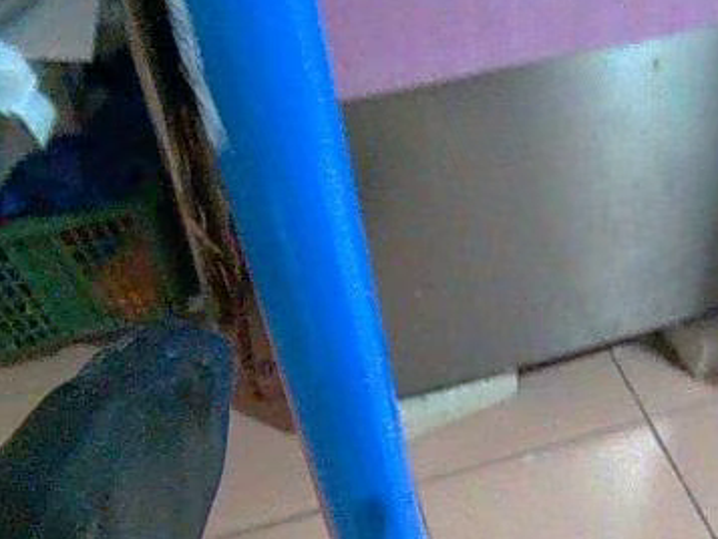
Q1. What's nearer the camera in this picture, the blue handle near x=294, y=250 or the spot at x=692, y=403?
A1. the blue handle near x=294, y=250

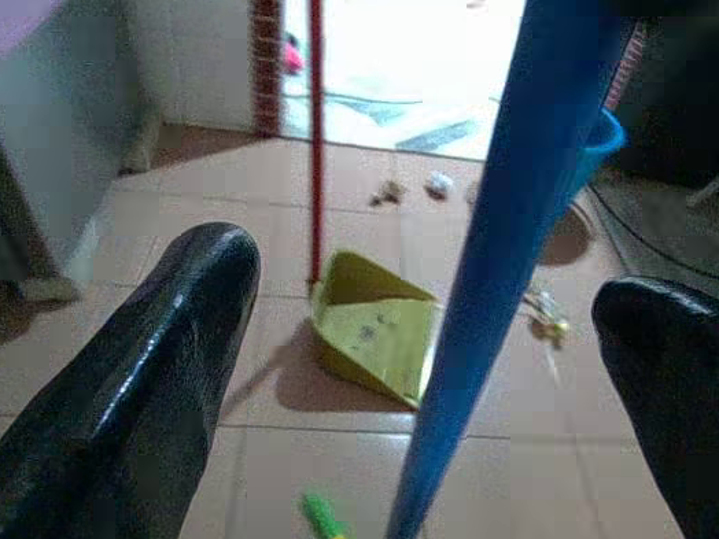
Q2. What's nearer the camera in this picture, the spot at x=283, y=309 or the spot at x=220, y=237?
A2. the spot at x=220, y=237

